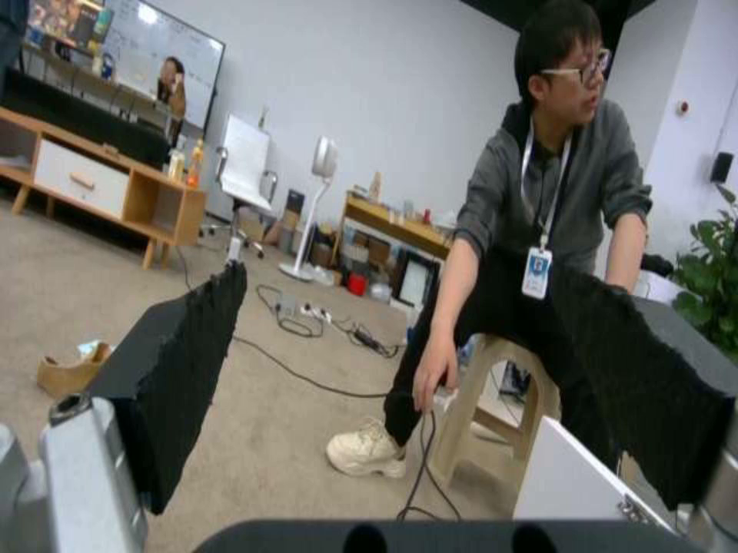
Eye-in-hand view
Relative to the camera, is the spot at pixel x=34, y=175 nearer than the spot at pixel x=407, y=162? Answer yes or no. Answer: yes
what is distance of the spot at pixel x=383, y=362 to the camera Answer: approx. 2.27 m
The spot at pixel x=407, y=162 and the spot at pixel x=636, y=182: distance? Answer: approx. 4.16 m
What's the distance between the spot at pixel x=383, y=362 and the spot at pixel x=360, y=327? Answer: approx. 0.54 m
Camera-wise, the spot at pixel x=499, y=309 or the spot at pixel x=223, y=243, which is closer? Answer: the spot at pixel x=499, y=309
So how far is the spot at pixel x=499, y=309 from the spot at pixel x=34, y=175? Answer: approx. 2.35 m
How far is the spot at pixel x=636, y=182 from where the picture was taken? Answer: approx. 1.07 m
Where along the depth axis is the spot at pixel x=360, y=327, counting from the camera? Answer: approx. 2.77 m
